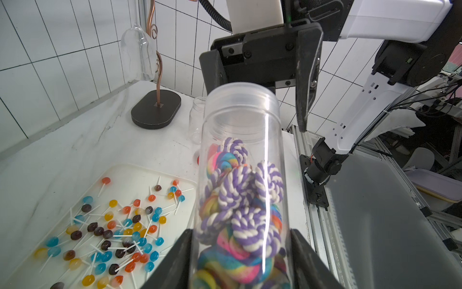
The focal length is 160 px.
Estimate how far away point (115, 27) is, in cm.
53.1
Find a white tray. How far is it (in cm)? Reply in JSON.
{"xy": [132, 179], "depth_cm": 37.5}
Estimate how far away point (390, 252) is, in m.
0.452
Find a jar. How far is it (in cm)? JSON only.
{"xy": [241, 239], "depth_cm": 6.3}
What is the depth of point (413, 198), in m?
0.670
